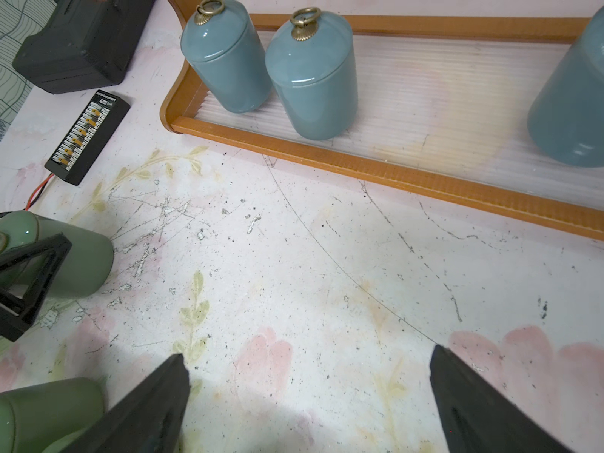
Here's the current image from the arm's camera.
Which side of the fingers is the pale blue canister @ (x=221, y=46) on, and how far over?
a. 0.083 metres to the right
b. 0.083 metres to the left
b
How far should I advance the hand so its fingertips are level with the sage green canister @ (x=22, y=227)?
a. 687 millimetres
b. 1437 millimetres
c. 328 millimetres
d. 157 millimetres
d
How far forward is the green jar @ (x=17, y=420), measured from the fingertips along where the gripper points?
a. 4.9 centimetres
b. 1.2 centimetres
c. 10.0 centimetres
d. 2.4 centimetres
a
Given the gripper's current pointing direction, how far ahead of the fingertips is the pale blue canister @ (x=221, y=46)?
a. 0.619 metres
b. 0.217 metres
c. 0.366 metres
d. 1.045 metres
b
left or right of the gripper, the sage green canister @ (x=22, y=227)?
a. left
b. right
a
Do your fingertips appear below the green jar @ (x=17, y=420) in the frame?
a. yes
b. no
b
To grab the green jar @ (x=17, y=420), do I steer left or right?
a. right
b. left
b
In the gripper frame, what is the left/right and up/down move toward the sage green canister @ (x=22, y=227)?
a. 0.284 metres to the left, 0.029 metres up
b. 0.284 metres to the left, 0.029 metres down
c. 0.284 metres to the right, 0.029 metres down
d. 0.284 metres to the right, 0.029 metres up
b
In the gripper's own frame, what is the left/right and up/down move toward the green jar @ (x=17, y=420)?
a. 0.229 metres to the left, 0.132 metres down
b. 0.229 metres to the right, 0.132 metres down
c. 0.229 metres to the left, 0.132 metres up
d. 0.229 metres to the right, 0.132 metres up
a
